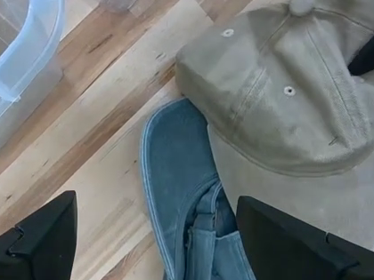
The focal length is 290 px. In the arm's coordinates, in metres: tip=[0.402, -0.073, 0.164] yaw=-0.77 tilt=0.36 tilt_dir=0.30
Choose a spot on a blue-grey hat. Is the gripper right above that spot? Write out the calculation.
Blue-grey hat: pixel (194, 221)
Spot straight below the gripper: (129, 175)
Gap right in the picture ≈ 0.057 m
Gap up in the picture ≈ -0.041 m
Picture right, in the arm's axes = (cos(yaw), sin(yaw)) = (cos(-0.77), sin(-0.77)) = (0.718, -0.696)
Picture up, in the arm's axes = (-sin(yaw), cos(yaw)) = (0.696, 0.718)
Move = gap right · picture right + gap up · picture up = 0.057 · (0.718, -0.696) + (-0.041) · (0.696, 0.718) = (0.012, -0.069) m
Goal = tip + move = (0.402, -0.073) + (0.012, -0.069) = (0.414, -0.142) m
Distance to move = √(0.012² + (-0.069)²) = 0.070 m
Lined up (within 0.02 m)? 0.070 ≥ 0.02, so no
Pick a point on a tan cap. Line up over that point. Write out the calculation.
Tan cap: pixel (287, 105)
Spot straight below the gripper: (129, 175)
Gap right in the picture ≈ 0.093 m
Gap up in the picture ≈ 0.051 m
Picture right, in the arm's axes = (cos(yaw), sin(yaw)) = (cos(-0.77), sin(-0.77)) = (0.718, -0.696)
Picture up, in the arm's axes = (-sin(yaw), cos(yaw)) = (0.696, 0.718)
Move = gap right · picture right + gap up · picture up = 0.093 · (0.718, -0.696) + 0.051 · (0.696, 0.718) = (0.102, -0.028) m
Goal = tip + move = (0.402, -0.073) + (0.102, -0.028) = (0.504, -0.101) m
Distance to move = √(0.102² + (-0.028)²) = 0.106 m
Lined up before the move (within 0.02 m)? 0.106 ≥ 0.02, so no
